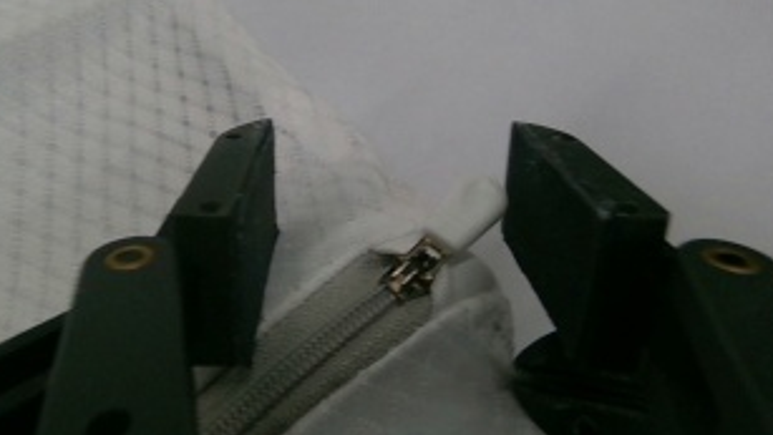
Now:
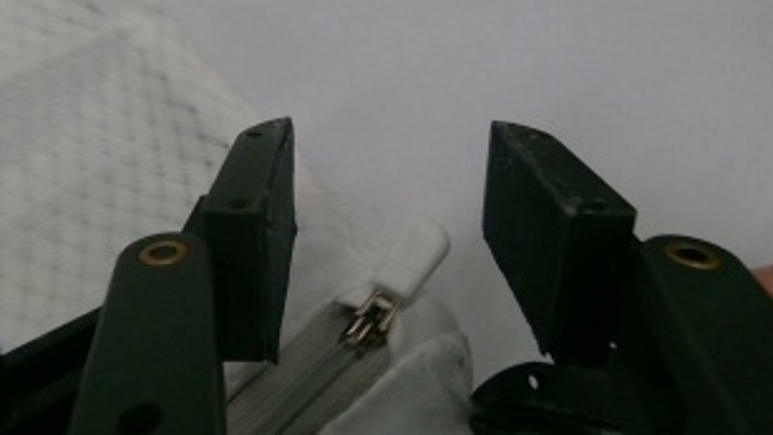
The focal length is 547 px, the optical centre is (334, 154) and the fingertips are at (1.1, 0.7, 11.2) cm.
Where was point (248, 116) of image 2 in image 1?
[277, 73]
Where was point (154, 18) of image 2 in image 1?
out of view
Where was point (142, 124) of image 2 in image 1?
[168, 77]
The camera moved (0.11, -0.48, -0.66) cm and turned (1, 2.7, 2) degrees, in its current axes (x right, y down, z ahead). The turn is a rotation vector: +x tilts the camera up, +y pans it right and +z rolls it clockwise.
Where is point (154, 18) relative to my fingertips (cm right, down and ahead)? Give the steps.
In image 1: out of view, so can't triangulate
Depth by eye ≈ 16.5 cm
Right of the camera = (x - centre x) × depth / focal length = (154 - 334) × 16.5 / 547 = -5.4 cm
Down from the camera = (y - centre y) × depth / focal length = (18 - 154) × 16.5 / 547 = -4.1 cm
Offset = (right, down, depth) - fingertips = (-5.4, -4.1, 16.5) - (1.1, 0.7, 11.2) = (-6.5, -4.8, 5.3) cm
Between the fingers? no
